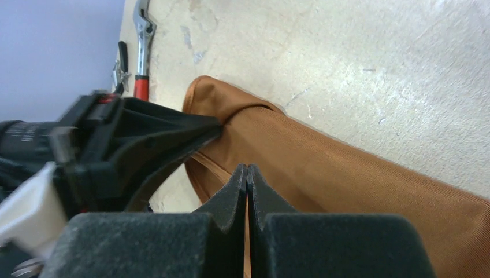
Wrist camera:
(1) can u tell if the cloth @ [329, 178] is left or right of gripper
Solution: Right
